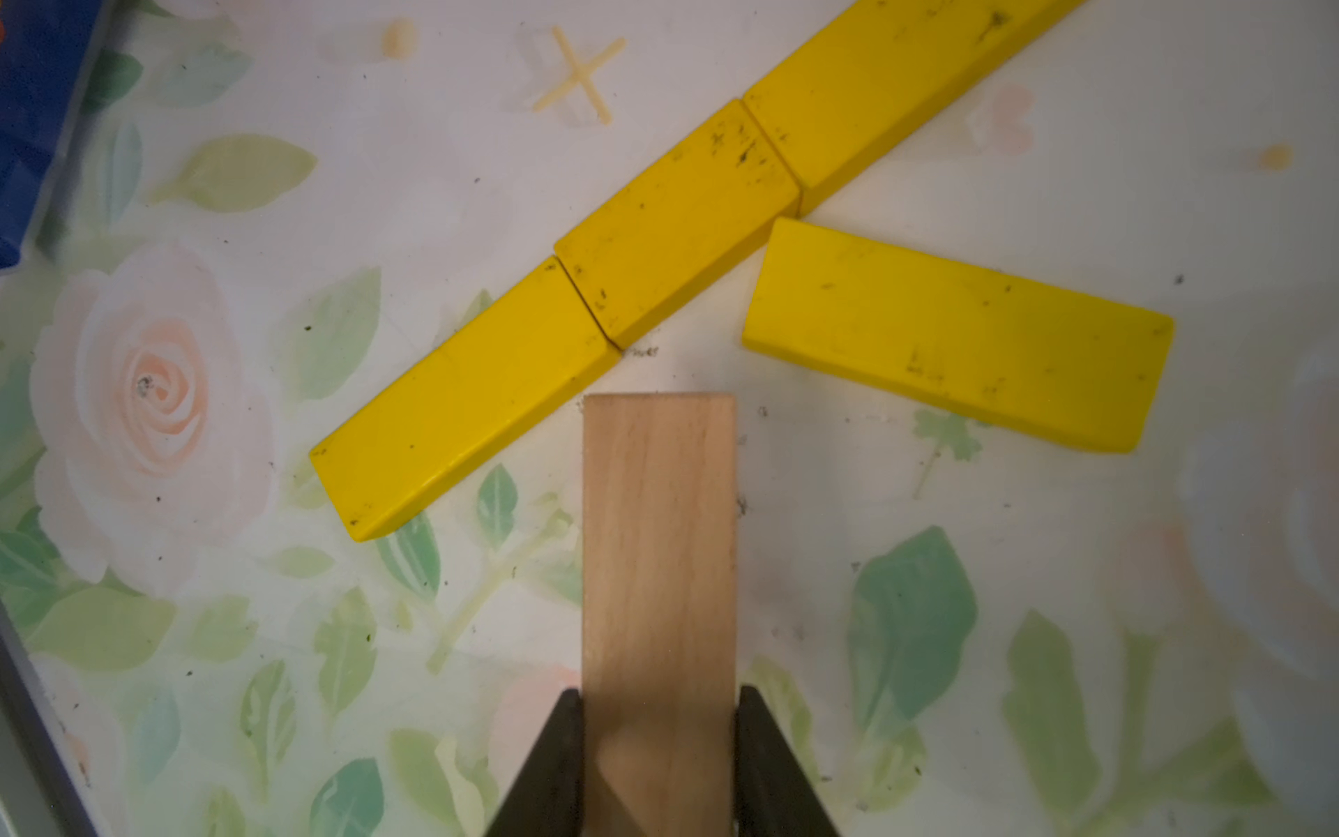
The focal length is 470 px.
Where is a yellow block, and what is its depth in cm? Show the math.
Pixel: (1039, 358)
Edges: (756, 288), (1156, 390)
Apparent span = sqrt((1156 - 756)**2 + (390 - 288)**2) = 413 px
Real span ~ 9.3 cm
Distance from the camera = focal length * real span / apparent span = 470 * 9.3 / 413 = 10.6 cm
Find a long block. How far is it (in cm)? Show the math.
Pixel: (690, 216)
Edges: (586, 300), (774, 150)
Apparent span = sqrt((774 - 586)**2 + (300 - 150)**2) = 241 px
Real span ~ 6.0 cm
Distance from the camera = focal length * real span / apparent span = 470 * 6.0 / 241 = 11.7 cm
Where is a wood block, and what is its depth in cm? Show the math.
Pixel: (657, 614)
Edges: (583, 615), (735, 615)
Apparent span = 735 - 583 = 152 px
Real span ~ 2.8 cm
Distance from the camera = focal length * real span / apparent span = 470 * 2.8 / 152 = 8.7 cm
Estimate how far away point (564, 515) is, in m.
0.139
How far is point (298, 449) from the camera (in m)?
0.152
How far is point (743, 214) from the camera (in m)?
0.120
